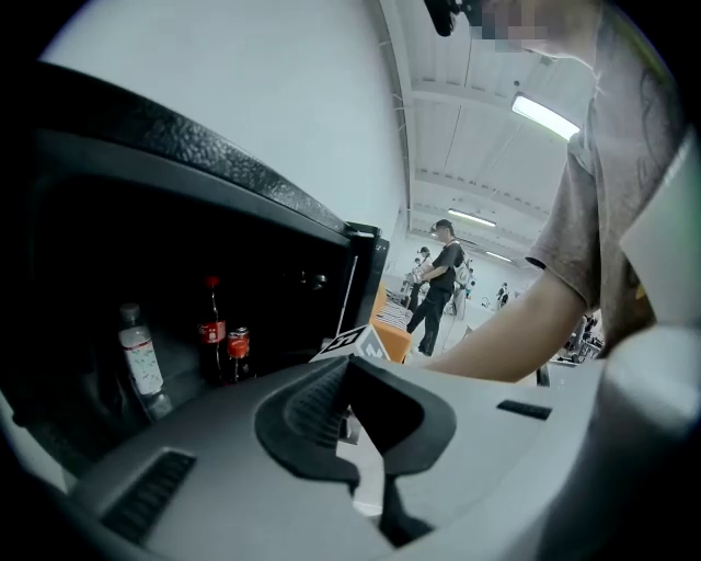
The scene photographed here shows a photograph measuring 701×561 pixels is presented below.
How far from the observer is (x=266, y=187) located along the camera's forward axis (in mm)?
90

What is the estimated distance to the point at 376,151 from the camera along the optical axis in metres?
1.281

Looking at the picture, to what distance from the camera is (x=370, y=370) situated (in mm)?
87

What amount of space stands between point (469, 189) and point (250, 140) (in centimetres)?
355.9

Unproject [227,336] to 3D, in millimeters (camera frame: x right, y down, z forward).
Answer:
(-282, 131, 317)

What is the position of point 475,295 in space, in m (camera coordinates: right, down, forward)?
(3.764, 0.468, 4.262)

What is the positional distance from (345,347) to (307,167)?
0.765 meters

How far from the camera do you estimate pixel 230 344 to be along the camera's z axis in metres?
0.313

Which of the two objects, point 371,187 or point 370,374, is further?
point 371,187

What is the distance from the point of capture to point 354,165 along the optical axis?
1.021m

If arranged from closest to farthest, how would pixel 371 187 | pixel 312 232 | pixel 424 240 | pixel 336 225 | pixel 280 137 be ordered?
pixel 312 232
pixel 336 225
pixel 280 137
pixel 371 187
pixel 424 240

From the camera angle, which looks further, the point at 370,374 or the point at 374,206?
the point at 374,206

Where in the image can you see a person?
[440, 285]

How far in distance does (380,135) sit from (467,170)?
78.78 inches

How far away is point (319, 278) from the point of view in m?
0.297

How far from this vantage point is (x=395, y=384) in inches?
2.76

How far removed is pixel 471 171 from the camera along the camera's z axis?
214.1 centimetres

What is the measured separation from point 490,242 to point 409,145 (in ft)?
14.013
